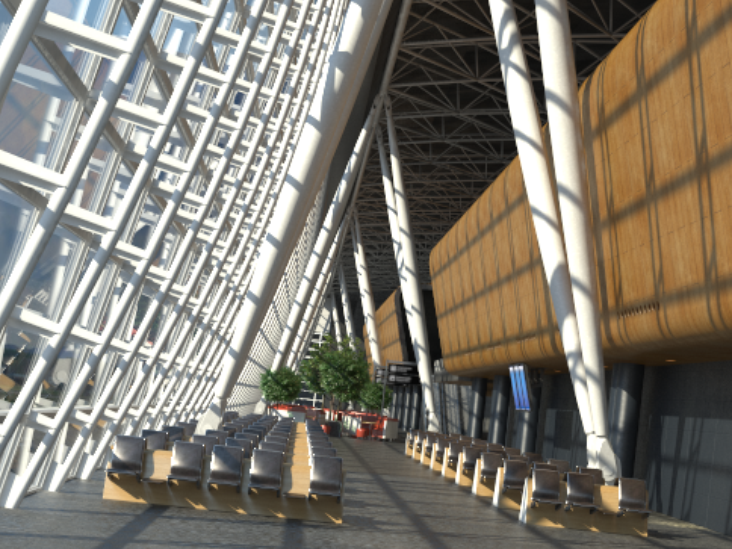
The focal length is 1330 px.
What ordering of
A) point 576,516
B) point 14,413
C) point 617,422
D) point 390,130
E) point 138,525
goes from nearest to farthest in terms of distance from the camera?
1. point 14,413
2. point 138,525
3. point 576,516
4. point 617,422
5. point 390,130

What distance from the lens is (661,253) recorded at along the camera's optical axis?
71.0 feet

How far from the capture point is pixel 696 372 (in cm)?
2628

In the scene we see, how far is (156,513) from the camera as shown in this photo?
16385mm

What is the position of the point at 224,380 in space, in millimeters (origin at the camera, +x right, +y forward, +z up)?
(-2713, 25479, -2031)

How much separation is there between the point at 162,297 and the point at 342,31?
27.6 ft

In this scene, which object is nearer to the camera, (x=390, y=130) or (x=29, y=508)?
(x=29, y=508)

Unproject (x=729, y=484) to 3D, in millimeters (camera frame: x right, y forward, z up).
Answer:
(6237, 23459, -3647)

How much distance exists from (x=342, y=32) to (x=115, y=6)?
12.0 m

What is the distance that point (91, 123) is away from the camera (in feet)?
33.2

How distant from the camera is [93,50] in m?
10.2

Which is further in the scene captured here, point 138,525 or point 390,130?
point 390,130

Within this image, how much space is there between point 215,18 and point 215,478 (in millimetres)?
7051

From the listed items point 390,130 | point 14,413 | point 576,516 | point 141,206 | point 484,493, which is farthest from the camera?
point 390,130

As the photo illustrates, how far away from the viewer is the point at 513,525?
20.5m

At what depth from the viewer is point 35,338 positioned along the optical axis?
1457 centimetres

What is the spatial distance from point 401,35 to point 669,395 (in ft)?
77.1

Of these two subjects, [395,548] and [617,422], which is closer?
[395,548]

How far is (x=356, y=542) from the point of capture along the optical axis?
15575mm

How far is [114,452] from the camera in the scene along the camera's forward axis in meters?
17.7

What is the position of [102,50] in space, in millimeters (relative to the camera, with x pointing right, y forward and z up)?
(-2012, 10228, 1699)

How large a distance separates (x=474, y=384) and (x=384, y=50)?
1338cm

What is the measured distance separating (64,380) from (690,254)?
366 inches
